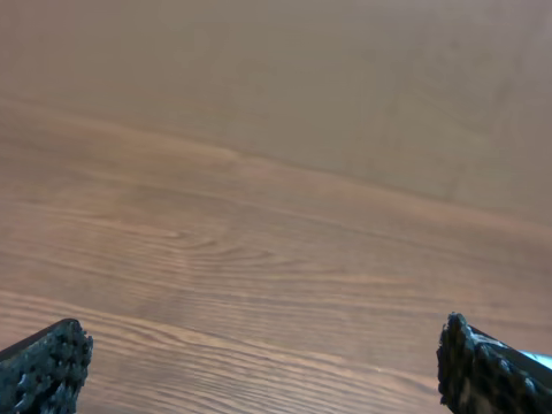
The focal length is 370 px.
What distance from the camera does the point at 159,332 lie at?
284 millimetres

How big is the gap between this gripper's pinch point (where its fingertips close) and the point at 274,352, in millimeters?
215

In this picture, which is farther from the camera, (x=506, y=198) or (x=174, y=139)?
(x=506, y=198)

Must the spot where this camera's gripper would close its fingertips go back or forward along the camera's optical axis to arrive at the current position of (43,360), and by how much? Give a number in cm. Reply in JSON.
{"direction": "back", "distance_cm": 1.9}

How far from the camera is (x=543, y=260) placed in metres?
0.537

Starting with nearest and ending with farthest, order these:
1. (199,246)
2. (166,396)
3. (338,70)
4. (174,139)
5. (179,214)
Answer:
(166,396)
(199,246)
(179,214)
(338,70)
(174,139)

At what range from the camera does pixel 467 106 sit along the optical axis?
57.3cm

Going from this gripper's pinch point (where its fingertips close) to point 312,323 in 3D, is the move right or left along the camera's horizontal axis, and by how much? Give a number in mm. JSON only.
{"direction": "right", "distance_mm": 34}

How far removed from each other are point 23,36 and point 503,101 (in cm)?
73.0

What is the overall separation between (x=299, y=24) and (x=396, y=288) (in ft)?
1.248

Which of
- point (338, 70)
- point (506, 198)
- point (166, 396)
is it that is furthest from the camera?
point (506, 198)

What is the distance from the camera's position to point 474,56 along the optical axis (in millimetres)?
540

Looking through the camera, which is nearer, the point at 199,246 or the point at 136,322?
the point at 136,322

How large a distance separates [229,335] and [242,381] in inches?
1.61

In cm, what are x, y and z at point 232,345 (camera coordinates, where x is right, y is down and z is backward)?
(-3.4, 10.8, -29.0)

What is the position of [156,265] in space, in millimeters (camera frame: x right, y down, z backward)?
(-112, 54, -348)

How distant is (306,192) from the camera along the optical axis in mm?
547

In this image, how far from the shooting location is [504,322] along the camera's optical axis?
1.293 ft

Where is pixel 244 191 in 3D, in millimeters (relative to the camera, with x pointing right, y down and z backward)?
(-43, -21, -508)

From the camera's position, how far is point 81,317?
27.8 cm

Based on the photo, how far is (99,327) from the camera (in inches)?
10.84

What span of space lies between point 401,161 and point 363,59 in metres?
0.176

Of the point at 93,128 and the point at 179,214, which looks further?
the point at 93,128

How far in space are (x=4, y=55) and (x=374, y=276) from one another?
0.632m

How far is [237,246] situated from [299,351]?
13.7cm

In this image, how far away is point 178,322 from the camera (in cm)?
29.6

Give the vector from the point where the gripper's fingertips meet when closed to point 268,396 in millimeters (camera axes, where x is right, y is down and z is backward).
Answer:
(-3, 99, -166)
